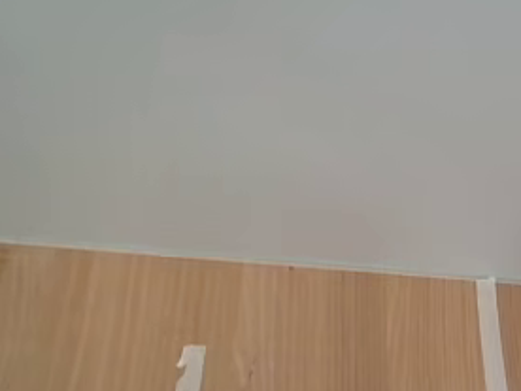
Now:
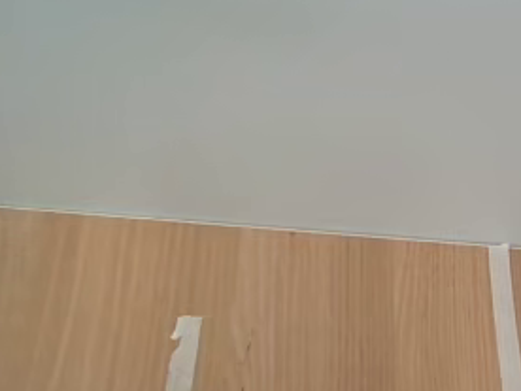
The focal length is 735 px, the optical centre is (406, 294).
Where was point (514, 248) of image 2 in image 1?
[500, 281]
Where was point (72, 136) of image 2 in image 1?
[87, 178]
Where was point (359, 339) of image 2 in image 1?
[354, 367]
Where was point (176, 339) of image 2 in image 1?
[181, 367]
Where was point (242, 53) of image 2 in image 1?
[247, 103]
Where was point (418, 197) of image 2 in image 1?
[409, 234]
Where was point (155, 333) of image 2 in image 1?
[162, 361]
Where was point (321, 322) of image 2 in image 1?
[318, 351]
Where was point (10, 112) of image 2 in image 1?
[30, 155]
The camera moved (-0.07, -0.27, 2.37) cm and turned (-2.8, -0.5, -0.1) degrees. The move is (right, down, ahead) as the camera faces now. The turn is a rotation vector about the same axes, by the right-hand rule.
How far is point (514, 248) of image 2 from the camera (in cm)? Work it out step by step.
Same point in image 1: (500, 281)
Lens distortion: small
Without the rotation = (500, 281) rotated by (2.8, 0.5, 0.1) degrees = (507, 245)
Disparity in x = 507 − 514 = -7 px, too small to triangulate
Depth by eye ≈ 42.3 cm
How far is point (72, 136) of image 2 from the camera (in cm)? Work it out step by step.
Same point in image 1: (87, 178)
Lens distortion: small
Without the rotation = (87, 178) rotated by (2.8, 0.5, 0.1) degrees = (92, 141)
Disparity in x = 92 − 72 = 20 px
Pixels from centre = 92 − 406 = -314 px
Depth = (focal length × move right − pixels from centre × move ahead) / disparity = (735 × (-0.07) − (-314) × 2.37) / 20 = (-51.45 − (-744.18)) / 20 = 692.73 / 20 = 34.6 cm
